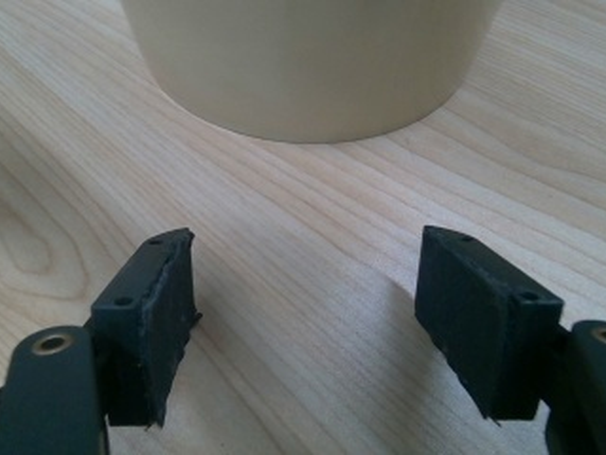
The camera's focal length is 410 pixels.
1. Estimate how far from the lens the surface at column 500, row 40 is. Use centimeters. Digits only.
17.1
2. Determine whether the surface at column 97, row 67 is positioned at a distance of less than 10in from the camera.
Yes
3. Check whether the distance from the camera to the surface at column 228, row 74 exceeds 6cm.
Yes
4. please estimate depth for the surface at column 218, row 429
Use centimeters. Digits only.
9.1
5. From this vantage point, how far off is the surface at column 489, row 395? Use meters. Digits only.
0.069
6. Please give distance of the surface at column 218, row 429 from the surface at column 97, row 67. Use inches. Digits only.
5.3
